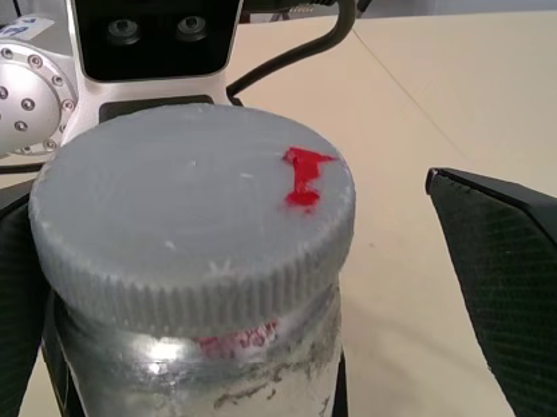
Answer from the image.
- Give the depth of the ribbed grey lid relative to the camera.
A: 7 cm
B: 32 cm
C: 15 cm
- A
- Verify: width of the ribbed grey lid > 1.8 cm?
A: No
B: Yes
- B
